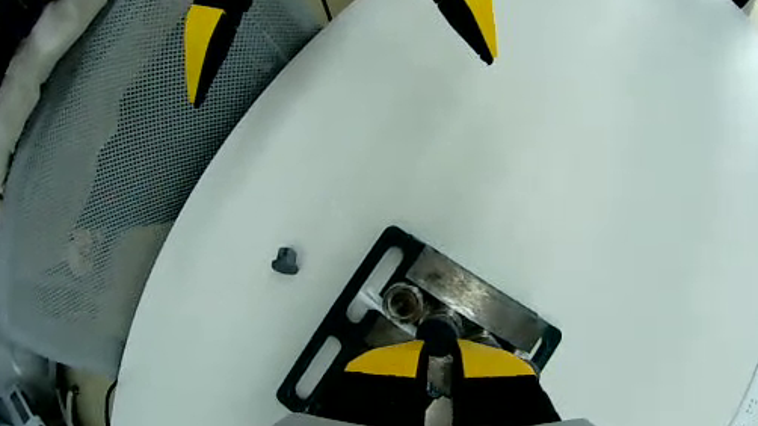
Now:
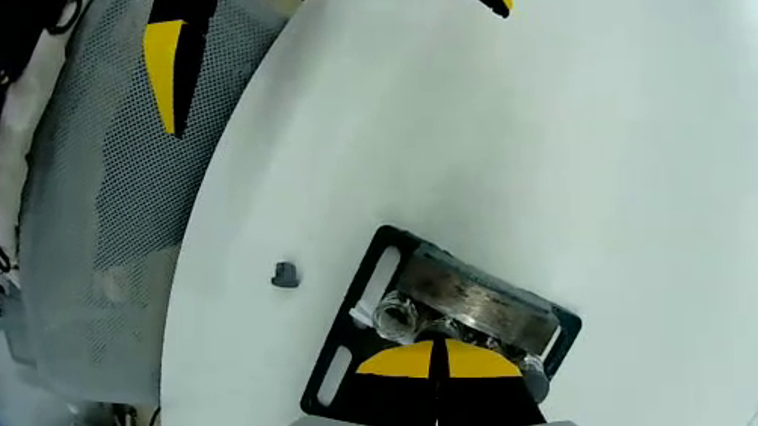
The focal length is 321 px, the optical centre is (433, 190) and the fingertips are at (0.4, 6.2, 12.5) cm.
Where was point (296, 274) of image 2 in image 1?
[296, 261]
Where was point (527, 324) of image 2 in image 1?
[520, 322]
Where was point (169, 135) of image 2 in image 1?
[189, 103]
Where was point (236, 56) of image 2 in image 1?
[260, 54]
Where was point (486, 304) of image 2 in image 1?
[486, 299]
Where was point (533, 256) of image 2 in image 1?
[520, 269]
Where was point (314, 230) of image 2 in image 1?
[320, 223]
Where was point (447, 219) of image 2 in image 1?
[448, 228]
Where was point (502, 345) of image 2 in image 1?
[496, 339]
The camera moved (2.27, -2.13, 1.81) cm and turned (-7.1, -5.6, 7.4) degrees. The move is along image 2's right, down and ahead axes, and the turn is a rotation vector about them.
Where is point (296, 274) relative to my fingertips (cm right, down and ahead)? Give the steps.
Match in image 1: (296, 261)
Lens distortion: small
Without the rotation = (296, 261) rotated by (7.1, 5.6, -7.4) degrees = (341, 233)
Disparity in x = 341 - 296 = 45 px
Pixels from centre = 341 - 433 = -92 px
Depth = (focal length * move right - pixels from centre * move ahead) / disparity = (321 * 2.27 - (-92) * 1.81) / 45 = (728.67 - (-166.52)) / 45 = 895.19 / 45 = 19.9 cm
Right of the camera ≈ -9.3 cm
Down from the camera ≈ 5.7 cm
From the fingertips = (right, down, depth) - fingertips = (-9.3, 5.7, 19.9) - (0.4, 6.2, 12.5) = (-9.7, -0.5, 7.4) cm
Would the fingertips close on that exact spot? no
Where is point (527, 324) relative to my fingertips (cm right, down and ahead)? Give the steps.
Match in image 1: (520, 322)
Lens distortion: significant, but it mostly cancels in the depth
Without the rotation = (520, 322) rotated by (7.1, 5.6, -7.4) degrees = (564, 267)
Disparity in y = 267 - 324 = -57 px
Pixels from centre = 267 - 190 = 77 px
Depth = (focal length * move down - pixels from centre * move ahead) / disparity = (321 * (-2.13) - 77 * 1.81) / (-57) = (-683.73 - 139.37) / (-57) = -823.1 / (-57) = 14.4 cm
Right of the camera ≈ 4.7 cm
Down from the camera ≈ 6.6 cm
From the fingertips = (right, down, depth) - fingertips = (4.7, 6.6, 14.4) - (0.4, 6.2, 12.5) = (4.3, 0.4, 1.9) cm
Would the fingertips close on that exact spot? no
